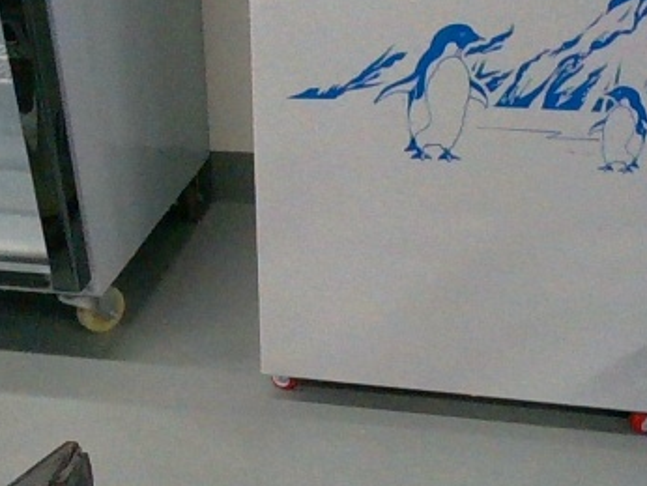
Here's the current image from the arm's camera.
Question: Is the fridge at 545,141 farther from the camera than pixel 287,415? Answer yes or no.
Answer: No

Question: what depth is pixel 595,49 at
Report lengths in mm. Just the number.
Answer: 682

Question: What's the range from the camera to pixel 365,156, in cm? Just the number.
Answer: 75.7

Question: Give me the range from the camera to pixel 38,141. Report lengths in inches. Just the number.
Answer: 31.7

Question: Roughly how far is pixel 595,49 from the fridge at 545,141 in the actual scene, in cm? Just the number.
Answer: 9.1

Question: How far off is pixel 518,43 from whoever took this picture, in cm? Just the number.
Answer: 68.9

